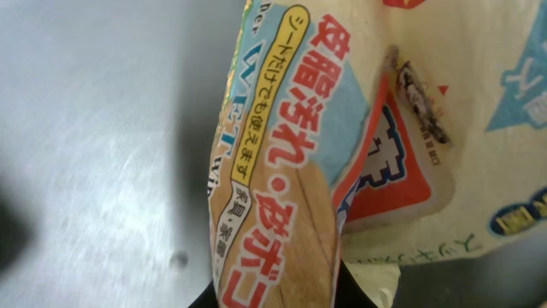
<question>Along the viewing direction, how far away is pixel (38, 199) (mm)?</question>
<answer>It's 120 millimeters away.</answer>
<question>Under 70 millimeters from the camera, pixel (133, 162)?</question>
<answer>No.</answer>
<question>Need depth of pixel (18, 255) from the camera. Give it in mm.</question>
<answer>About 123 millimeters.</answer>
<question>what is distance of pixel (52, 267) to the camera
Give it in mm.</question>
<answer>Estimated at 126 millimeters.</answer>
